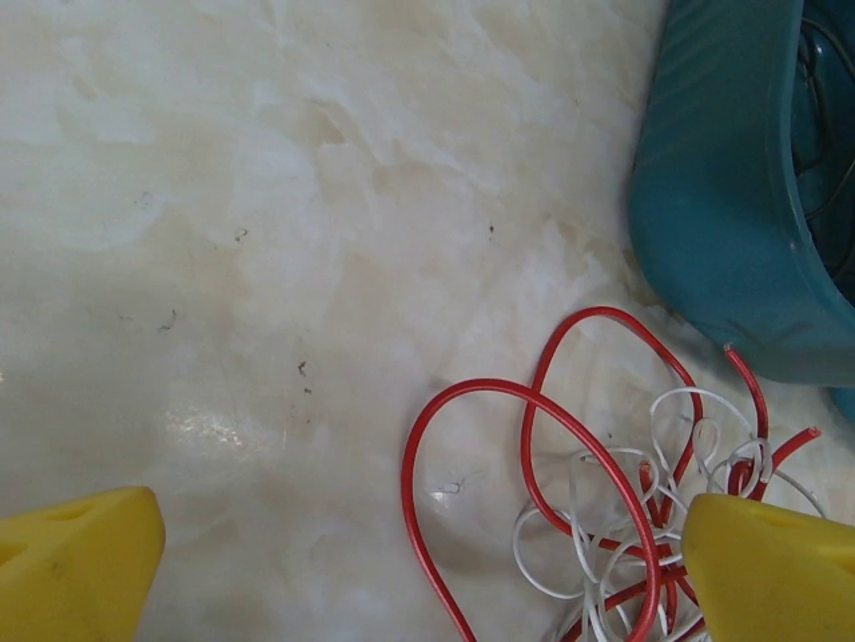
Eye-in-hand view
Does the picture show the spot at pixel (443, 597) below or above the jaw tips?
The spot at pixel (443, 597) appears below the jaw tips in the picture.
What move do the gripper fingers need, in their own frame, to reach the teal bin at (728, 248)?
9.9 cm to the right, 2.0 cm up and 9.5 cm forward in the gripper frame.
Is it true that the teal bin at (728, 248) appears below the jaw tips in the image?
No.
